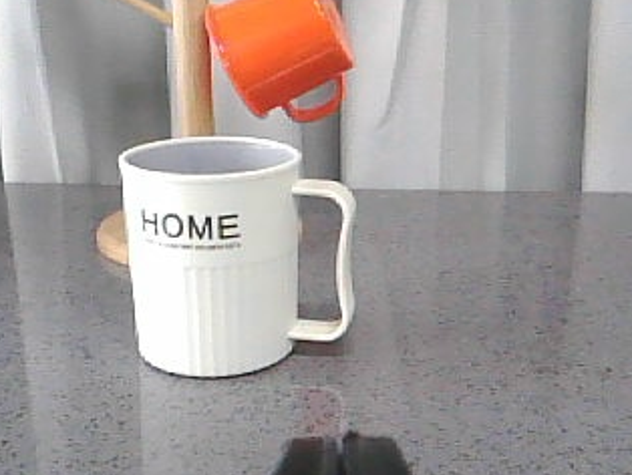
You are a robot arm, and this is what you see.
pixel <81, 192> depth estimate: 764 millimeters
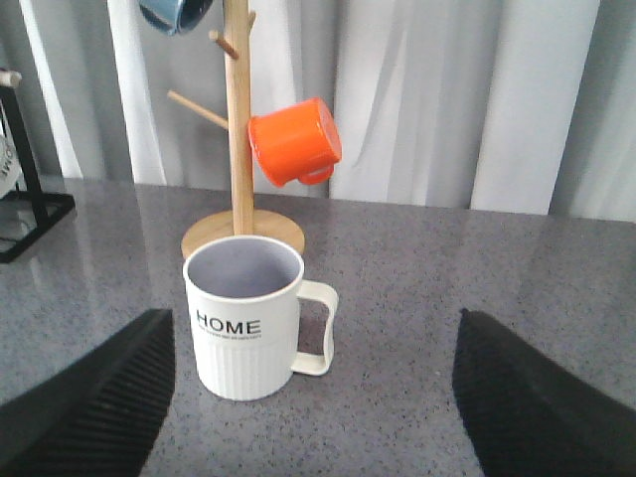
pixel <98, 38> depth estimate: 616 millimeters
